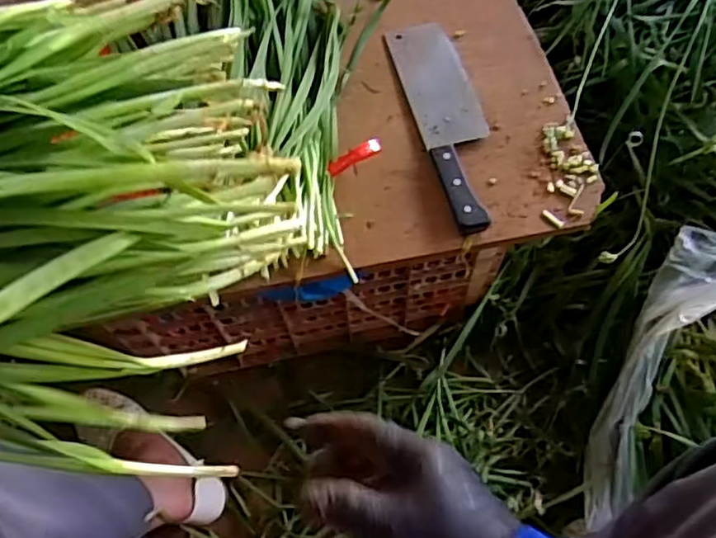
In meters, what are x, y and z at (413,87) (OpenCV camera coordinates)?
(0.058, -0.189, 0.664)

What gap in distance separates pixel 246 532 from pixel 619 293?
0.538 meters

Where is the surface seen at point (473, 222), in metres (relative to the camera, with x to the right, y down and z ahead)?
(0.105, -0.042, 0.580)

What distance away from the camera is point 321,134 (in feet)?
1.970

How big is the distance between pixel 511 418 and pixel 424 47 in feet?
1.484

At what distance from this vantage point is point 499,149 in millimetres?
638

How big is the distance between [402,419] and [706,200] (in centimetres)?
47.3

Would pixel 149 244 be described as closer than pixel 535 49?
Yes

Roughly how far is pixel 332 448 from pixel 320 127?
320mm

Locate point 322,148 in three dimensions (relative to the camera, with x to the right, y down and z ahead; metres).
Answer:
(-0.034, -0.113, 0.598)

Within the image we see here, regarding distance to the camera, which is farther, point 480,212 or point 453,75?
point 453,75

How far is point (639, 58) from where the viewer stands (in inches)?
31.71

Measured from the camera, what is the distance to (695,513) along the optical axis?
16.27 inches

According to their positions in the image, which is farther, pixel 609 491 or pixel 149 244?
pixel 609 491

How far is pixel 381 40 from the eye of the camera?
70.0cm

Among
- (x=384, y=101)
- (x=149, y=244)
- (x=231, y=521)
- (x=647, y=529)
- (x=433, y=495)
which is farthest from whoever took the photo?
(x=231, y=521)

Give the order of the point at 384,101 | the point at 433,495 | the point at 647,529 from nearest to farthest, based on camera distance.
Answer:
the point at 433,495, the point at 647,529, the point at 384,101

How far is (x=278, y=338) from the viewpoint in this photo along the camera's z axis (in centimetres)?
83.6

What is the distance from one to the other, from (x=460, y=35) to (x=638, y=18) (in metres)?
0.284

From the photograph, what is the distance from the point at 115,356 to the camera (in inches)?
14.53

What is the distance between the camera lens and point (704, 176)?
806 millimetres

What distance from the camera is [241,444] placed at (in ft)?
2.663

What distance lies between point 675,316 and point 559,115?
25.5 cm
